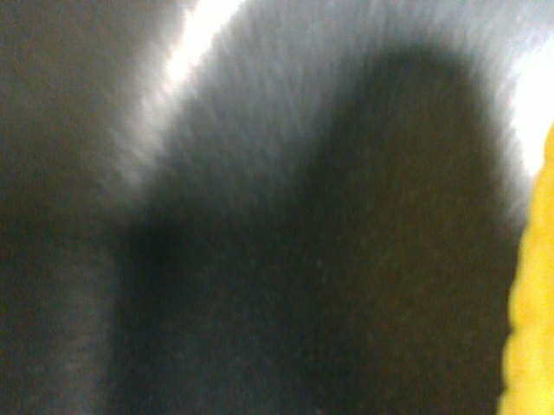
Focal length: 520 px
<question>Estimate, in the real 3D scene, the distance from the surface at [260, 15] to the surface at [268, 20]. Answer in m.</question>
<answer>0.001 metres</answer>
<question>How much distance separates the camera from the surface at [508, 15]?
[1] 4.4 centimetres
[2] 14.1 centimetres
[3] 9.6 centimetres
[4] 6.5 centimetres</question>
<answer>[4] 6.5 centimetres</answer>
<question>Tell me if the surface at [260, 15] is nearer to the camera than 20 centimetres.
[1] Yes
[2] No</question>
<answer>[1] Yes</answer>
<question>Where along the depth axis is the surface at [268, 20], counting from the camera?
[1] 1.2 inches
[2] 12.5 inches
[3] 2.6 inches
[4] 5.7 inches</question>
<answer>[3] 2.6 inches</answer>
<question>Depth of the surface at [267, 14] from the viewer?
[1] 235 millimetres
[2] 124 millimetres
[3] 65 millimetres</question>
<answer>[3] 65 millimetres</answer>
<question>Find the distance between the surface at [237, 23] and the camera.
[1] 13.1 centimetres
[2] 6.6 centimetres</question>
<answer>[2] 6.6 centimetres</answer>
